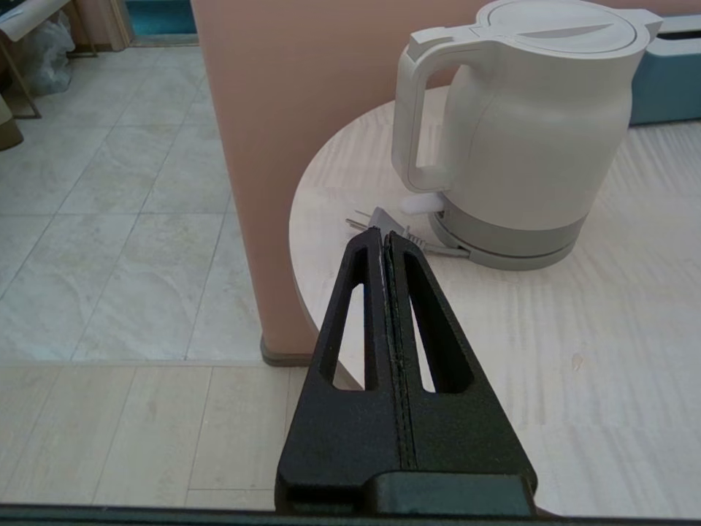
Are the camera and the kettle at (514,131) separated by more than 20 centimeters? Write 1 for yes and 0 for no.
1
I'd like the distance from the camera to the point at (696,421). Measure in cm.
33.4
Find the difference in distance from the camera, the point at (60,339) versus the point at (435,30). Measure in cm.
96.5
